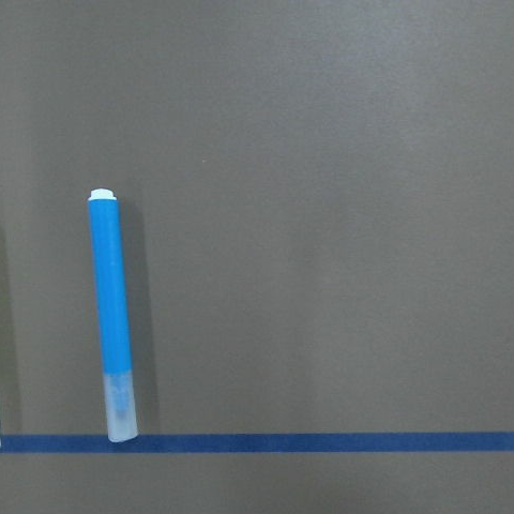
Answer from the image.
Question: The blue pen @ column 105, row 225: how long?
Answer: The estimate for the length of the blue pen @ column 105, row 225 is 0.136 meters.

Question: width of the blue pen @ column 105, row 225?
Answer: The span of the blue pen @ column 105, row 225 from edge to edge is 0.015 meters.

